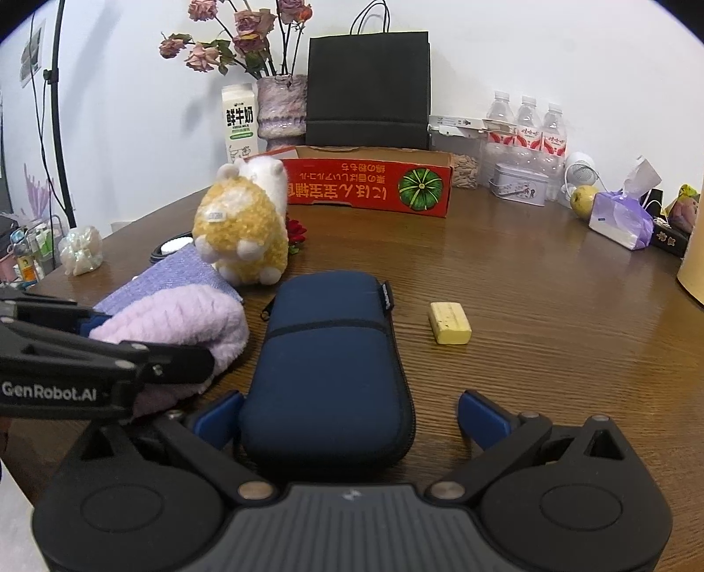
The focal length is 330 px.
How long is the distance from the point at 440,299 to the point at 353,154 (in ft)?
1.58

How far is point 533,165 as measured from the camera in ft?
1.85

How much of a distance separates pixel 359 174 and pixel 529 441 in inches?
15.96

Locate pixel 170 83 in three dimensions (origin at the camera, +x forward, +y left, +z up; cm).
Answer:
(68.9, 56.0, 71.7)

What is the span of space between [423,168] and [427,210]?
2.28 inches

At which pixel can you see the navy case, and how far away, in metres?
(330, 365), 0.144 metres

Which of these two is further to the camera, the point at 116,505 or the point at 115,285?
the point at 115,285

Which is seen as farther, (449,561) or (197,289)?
(197,289)

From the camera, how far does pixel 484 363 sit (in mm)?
185

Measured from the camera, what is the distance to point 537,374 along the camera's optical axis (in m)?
0.17

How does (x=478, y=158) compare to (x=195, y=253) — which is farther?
(x=478, y=158)

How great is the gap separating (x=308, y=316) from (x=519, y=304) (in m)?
0.17

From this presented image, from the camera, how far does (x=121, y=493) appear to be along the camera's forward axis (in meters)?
0.04

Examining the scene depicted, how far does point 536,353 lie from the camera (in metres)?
0.19

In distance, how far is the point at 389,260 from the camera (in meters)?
0.30

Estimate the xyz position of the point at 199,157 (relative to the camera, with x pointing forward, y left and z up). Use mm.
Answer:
(818, 465, 480)

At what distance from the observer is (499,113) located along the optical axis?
550 millimetres

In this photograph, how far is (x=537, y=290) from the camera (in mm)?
260
